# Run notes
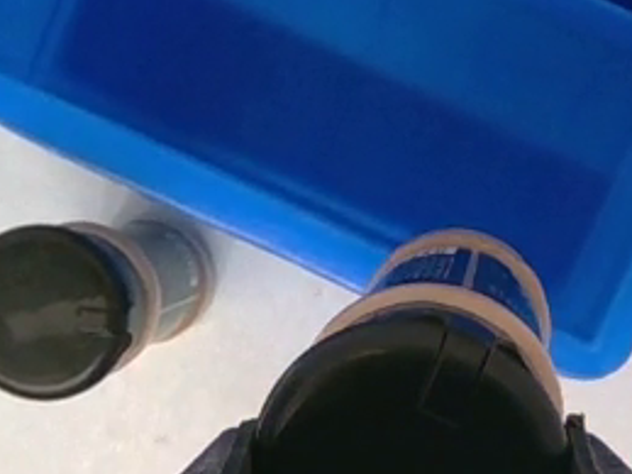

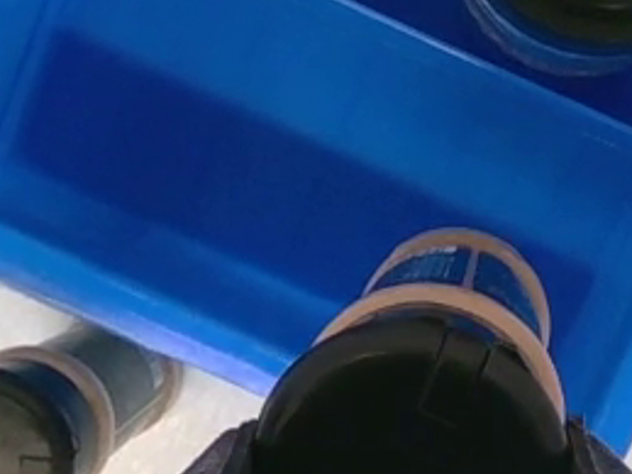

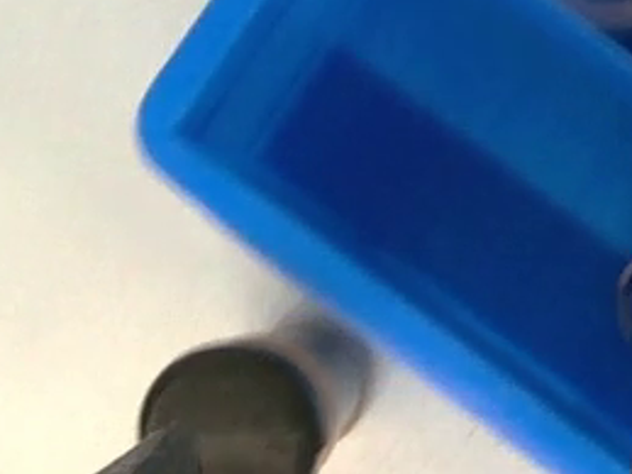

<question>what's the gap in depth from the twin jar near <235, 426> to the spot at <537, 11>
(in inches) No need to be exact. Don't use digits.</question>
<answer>two inches</answer>
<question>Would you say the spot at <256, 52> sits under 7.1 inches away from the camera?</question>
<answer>no</answer>
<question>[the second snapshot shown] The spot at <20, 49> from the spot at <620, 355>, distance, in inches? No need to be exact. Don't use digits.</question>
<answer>seven inches</answer>
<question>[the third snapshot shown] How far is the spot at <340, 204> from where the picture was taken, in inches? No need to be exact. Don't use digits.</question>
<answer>thirteen inches</answer>
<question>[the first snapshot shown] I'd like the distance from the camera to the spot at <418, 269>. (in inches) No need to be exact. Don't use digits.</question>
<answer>seven inches</answer>
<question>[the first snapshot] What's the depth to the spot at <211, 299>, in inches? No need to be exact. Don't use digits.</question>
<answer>fourteen inches</answer>
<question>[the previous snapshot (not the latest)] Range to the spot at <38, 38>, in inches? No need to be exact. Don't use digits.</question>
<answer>thirteen inches</answer>
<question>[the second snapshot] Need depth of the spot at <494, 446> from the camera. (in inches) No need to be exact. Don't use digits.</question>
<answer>five inches</answer>
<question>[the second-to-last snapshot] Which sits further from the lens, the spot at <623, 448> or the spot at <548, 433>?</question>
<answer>the spot at <623, 448></answer>
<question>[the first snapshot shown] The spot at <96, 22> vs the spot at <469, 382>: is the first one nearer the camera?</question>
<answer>no</answer>
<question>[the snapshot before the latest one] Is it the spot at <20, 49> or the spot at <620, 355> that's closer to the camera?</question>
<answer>the spot at <620, 355></answer>
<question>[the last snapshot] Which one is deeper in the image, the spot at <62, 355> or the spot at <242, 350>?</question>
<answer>the spot at <62, 355></answer>
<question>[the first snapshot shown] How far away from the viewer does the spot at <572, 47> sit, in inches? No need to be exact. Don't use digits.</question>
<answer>thirteen inches</answer>
